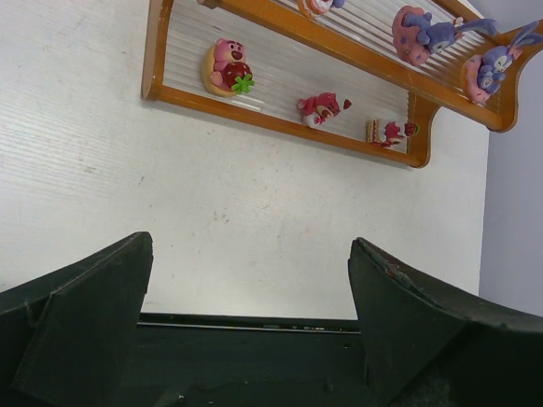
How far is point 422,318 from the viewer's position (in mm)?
82

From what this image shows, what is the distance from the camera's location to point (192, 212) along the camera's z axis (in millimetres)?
424

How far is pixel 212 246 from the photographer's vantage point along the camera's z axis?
1.438 feet

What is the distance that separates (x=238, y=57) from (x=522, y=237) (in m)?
0.759

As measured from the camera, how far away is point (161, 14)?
1.180ft

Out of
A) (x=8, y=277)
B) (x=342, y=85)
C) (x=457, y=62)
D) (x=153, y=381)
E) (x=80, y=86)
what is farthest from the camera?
(x=342, y=85)

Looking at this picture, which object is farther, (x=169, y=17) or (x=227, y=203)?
(x=227, y=203)

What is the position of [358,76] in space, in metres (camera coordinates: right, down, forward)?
(0.140, -0.204, 0.590)

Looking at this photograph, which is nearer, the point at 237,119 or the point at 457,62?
the point at 237,119

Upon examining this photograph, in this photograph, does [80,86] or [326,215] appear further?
[326,215]

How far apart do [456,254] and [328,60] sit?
487 mm

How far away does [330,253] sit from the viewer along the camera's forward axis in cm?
55.3

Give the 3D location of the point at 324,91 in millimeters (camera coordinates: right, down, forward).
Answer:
(78, -166, 545)

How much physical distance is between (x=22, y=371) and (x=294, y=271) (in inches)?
17.87

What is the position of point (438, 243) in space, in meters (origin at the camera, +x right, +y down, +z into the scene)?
(0.325, 0.078, 0.724)

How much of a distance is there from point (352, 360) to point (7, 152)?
0.534m

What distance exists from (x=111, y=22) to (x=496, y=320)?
42.2 centimetres

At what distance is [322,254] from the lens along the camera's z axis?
54.3cm

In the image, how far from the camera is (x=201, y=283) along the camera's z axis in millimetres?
429

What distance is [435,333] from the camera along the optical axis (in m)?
0.076

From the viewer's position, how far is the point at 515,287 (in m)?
0.805

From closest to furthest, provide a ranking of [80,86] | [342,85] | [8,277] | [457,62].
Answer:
[8,277] < [80,86] < [457,62] < [342,85]

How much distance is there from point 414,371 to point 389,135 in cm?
52.9
